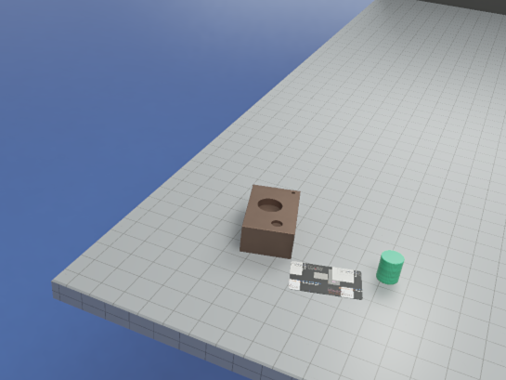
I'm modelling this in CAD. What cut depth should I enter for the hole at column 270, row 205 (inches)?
0.4

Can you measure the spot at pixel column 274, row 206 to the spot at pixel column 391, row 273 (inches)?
6.9

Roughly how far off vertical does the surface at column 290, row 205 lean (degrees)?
90

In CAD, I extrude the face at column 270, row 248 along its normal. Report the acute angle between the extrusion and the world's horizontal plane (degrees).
0

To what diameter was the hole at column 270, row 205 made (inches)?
1.3

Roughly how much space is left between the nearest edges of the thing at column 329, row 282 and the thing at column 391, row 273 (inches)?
0.7

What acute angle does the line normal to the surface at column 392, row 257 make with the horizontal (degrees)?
89

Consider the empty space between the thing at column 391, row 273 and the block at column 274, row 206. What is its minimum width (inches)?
4.1

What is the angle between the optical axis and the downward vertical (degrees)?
59

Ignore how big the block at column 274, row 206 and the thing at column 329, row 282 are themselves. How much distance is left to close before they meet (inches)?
0.2

